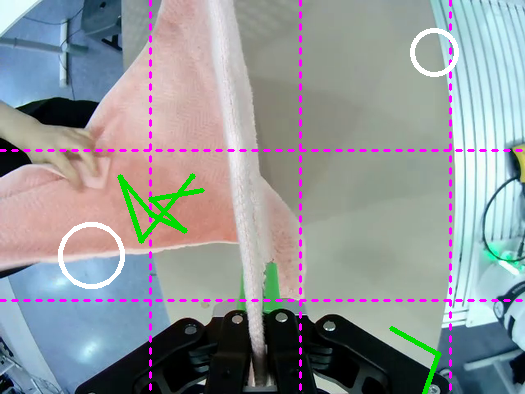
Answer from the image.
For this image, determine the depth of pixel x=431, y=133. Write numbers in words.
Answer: Forty-three centimetres
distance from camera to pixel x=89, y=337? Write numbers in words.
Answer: Two hundred one centimetres
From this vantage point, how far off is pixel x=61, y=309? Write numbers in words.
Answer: Two hundred three centimetres
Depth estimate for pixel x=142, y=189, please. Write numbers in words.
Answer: Forty-six centimetres
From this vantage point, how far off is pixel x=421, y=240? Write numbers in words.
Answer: Forty-seven centimetres
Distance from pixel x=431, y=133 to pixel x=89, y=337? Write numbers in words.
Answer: Two hundred sixty-five centimetres
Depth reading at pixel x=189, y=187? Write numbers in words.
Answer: Forty-seven centimetres
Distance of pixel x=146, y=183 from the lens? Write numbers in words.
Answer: Forty-six centimetres
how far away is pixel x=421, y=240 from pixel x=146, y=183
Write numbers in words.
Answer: Forty-eight centimetres
